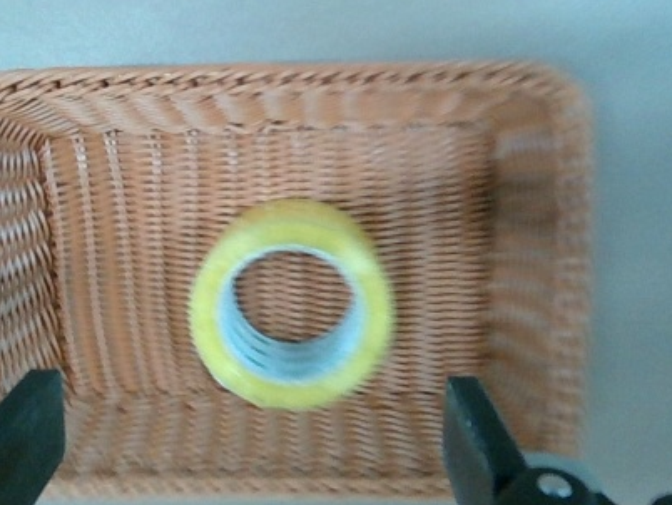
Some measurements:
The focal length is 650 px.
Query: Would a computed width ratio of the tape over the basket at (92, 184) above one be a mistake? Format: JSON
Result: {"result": "yes"}
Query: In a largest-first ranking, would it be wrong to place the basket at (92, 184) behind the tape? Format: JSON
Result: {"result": "yes"}
